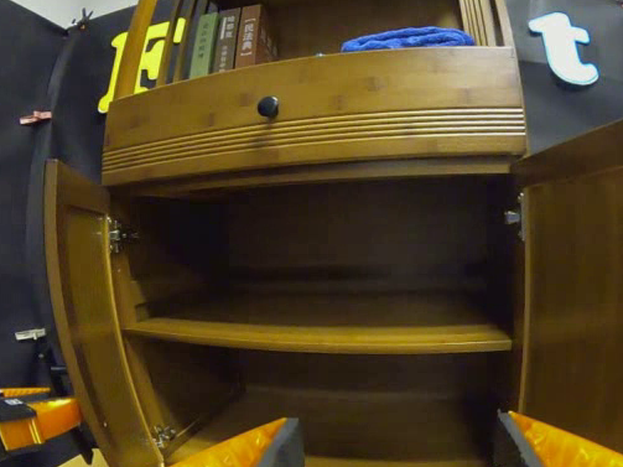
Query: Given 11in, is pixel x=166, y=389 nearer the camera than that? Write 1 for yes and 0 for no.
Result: 0
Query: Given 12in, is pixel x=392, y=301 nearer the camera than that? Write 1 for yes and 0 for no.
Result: 0
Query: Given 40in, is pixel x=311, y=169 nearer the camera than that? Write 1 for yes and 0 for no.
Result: 1
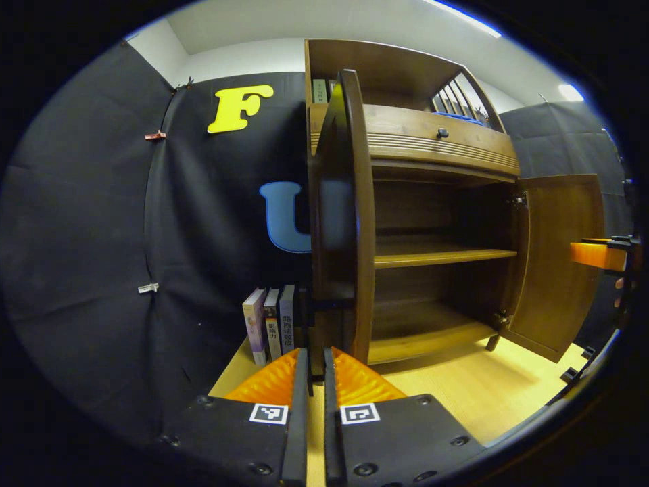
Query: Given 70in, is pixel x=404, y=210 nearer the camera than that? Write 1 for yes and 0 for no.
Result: 1
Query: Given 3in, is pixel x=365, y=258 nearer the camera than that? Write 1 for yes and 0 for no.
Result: 0
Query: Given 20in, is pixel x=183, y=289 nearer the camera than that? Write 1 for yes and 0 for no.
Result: 0
